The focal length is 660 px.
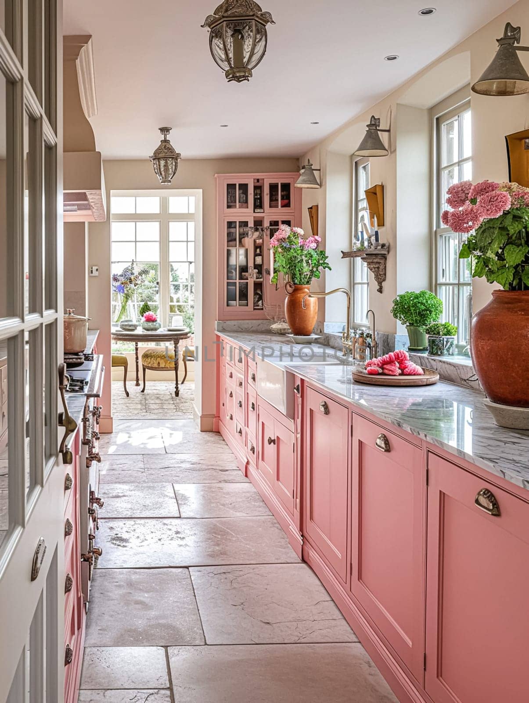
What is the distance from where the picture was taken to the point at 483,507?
1.57 metres

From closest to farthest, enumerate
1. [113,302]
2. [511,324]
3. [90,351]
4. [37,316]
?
[37,316] → [511,324] → [90,351] → [113,302]

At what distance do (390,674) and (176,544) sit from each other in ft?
5.14

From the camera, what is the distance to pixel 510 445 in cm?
173

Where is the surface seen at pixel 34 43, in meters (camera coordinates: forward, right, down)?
(1.06, -0.37, -0.50)

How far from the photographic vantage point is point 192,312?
9289mm

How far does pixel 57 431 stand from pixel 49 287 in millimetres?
297

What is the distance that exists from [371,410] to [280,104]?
271cm

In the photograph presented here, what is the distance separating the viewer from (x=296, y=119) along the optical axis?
4.69m

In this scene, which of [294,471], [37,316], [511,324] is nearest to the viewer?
[37,316]

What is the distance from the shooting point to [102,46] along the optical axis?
10.6ft

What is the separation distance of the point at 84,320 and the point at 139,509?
121cm

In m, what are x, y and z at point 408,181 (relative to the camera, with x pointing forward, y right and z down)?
(3.86, 0.84, -0.99)

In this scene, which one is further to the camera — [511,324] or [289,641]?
[289,641]

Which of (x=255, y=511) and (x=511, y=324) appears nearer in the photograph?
(x=511, y=324)

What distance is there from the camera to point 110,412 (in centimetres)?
619

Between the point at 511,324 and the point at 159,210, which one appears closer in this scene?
the point at 511,324

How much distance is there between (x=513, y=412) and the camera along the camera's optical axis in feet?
6.29

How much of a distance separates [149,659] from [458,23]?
287 cm

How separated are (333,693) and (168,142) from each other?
397cm

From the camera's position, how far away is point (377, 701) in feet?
6.93

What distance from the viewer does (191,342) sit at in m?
9.45

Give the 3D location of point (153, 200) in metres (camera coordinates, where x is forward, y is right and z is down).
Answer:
(9.10, -1.53, -2.08)
